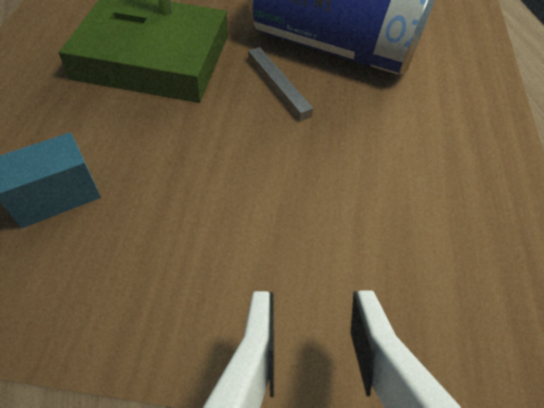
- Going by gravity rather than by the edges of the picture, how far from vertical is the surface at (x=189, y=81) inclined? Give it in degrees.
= 0
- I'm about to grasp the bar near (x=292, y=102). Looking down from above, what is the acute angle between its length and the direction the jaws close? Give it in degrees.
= 60
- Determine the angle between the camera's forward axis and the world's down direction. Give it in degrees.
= 34
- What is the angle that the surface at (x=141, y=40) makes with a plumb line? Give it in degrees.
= 90
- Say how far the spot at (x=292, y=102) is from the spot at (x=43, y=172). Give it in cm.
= 16
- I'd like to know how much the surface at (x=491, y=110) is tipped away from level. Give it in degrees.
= 0
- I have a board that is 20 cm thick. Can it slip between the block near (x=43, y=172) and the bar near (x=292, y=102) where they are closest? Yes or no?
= No
